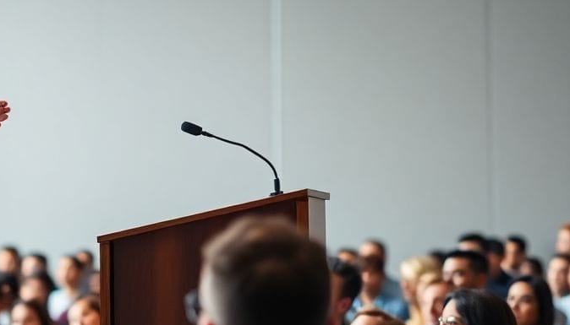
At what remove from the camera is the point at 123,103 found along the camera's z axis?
9.64 m

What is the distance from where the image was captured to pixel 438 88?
30.1 feet

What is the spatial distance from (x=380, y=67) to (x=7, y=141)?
2.83 metres

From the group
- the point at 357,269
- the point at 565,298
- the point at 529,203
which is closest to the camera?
the point at 357,269

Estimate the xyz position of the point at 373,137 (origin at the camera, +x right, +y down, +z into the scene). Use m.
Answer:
(0.61, -0.18, 9.27)

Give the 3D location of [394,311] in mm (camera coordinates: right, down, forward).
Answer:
(542, 743, 6649)

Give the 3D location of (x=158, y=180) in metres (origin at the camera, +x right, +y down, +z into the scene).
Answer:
(-0.91, 0.13, 9.53)

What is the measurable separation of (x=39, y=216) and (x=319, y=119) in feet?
7.23

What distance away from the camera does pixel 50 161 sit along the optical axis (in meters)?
9.71

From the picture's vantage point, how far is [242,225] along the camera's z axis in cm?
137

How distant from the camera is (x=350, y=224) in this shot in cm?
923

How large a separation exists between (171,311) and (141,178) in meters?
6.82

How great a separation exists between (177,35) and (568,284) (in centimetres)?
398

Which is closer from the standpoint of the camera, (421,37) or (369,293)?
(369,293)

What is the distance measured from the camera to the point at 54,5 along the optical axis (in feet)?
32.2

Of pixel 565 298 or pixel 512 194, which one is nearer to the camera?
pixel 565 298

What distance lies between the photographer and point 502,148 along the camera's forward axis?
9059 mm

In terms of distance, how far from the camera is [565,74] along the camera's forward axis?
8985 mm

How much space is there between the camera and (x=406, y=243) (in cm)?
911

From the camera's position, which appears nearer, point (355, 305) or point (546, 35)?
point (355, 305)

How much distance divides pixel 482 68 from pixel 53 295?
3.30 m

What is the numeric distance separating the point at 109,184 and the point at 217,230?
6965 millimetres

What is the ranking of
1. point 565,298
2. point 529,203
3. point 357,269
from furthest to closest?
point 529,203
point 565,298
point 357,269
